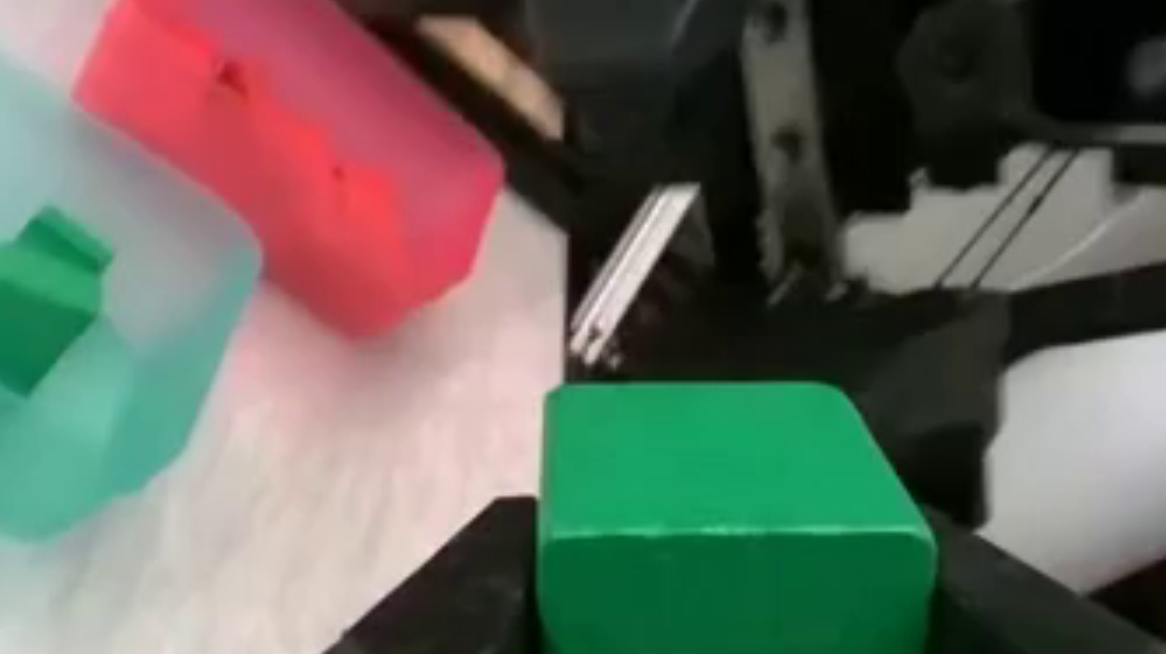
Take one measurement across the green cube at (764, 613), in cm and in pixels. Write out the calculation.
Real size ≈ 2.9 cm
Endpoints: (541, 619), (930, 610)
Apparent size = sqrt((930 - 541)^2 + (619 - 610)^2) = 389 px
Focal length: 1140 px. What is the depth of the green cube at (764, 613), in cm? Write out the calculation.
Distance from the camera = focal length * real size / apparent size = 1140 * 2.9 / 389 = 8.5 cm
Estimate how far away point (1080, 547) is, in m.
3.212
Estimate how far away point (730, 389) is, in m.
0.105
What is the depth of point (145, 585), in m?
0.382
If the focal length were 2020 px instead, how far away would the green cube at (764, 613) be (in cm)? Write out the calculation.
Distance from the camera = focal length * real size / apparent size = 2020 * 2.9 / 389 = 15.1 cm
